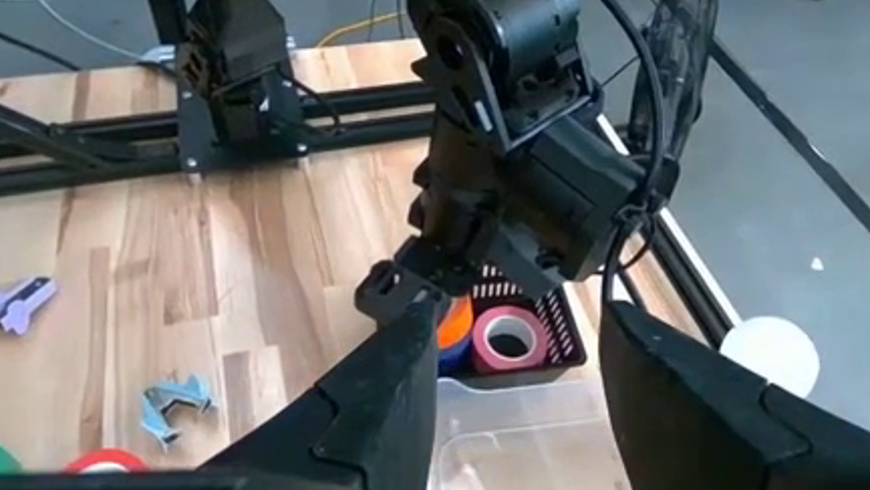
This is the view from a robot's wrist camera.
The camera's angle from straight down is 38°.
